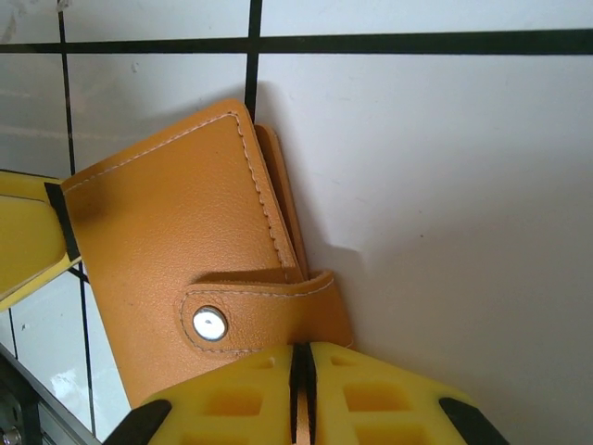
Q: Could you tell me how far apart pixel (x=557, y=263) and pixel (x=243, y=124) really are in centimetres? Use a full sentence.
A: Taking depth into account, pixel (x=557, y=263) and pixel (x=243, y=124) are 7.2 centimeters apart.
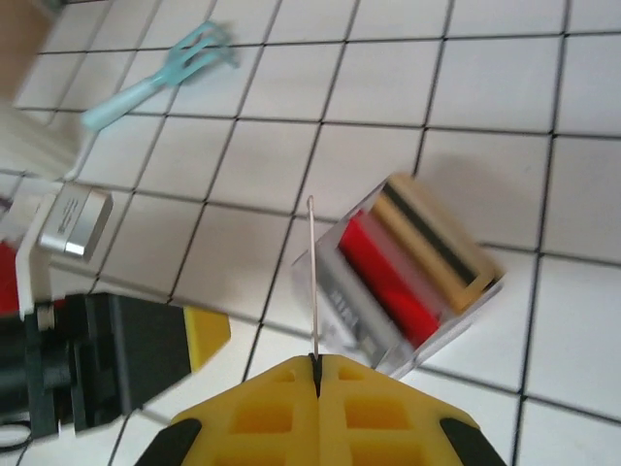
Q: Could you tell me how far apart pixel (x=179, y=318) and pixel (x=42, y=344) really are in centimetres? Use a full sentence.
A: Taking depth into account, pixel (x=179, y=318) and pixel (x=42, y=344) are 6.2 centimeters apart.
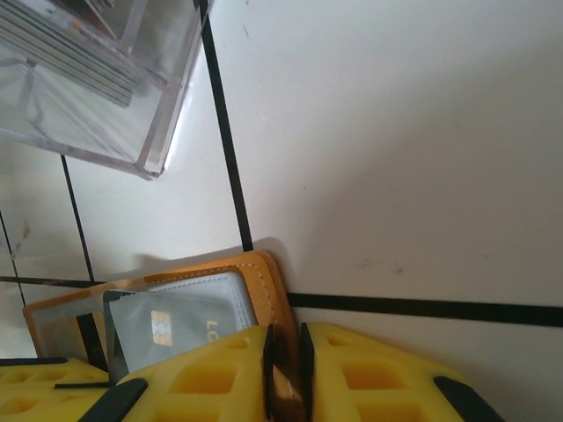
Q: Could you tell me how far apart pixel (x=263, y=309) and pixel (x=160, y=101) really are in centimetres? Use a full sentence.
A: Taking depth into account, pixel (x=263, y=309) and pixel (x=160, y=101) are 7.2 centimeters apart.
